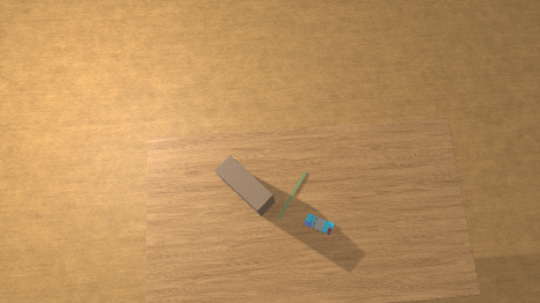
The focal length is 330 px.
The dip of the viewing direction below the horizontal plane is 72 degrees.
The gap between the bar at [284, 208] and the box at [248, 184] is 2.6cm.
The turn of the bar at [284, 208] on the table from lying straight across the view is 59 degrees.
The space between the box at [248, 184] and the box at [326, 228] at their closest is 9.5cm.
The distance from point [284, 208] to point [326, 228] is 12.4cm.
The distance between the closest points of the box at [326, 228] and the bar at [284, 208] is 5.9cm.
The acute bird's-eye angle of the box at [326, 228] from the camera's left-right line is 23 degrees.
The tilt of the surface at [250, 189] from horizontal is 0 degrees.
